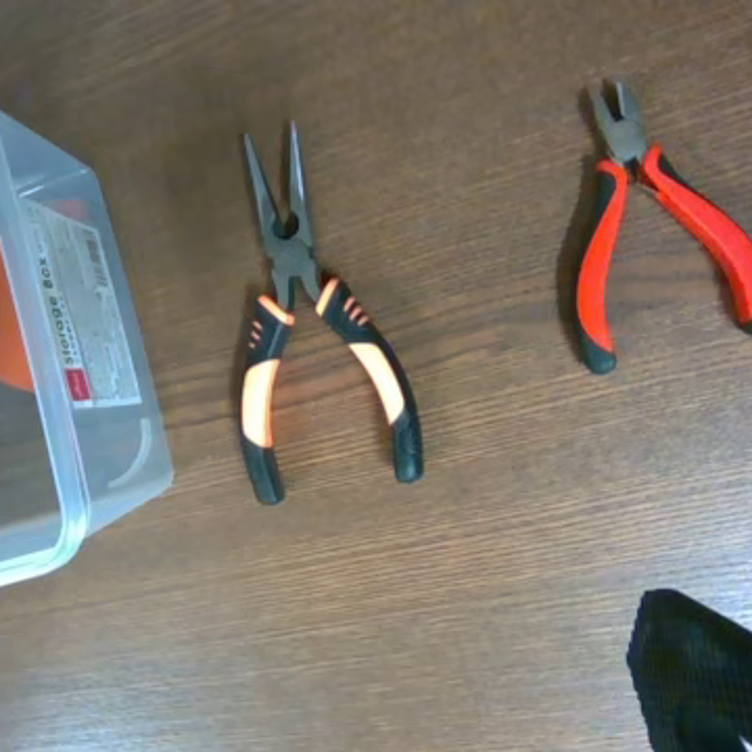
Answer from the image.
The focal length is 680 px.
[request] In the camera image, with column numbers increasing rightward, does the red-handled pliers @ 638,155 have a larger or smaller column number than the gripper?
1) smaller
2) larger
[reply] 2) larger
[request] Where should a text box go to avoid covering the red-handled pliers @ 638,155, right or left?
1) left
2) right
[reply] 1) left
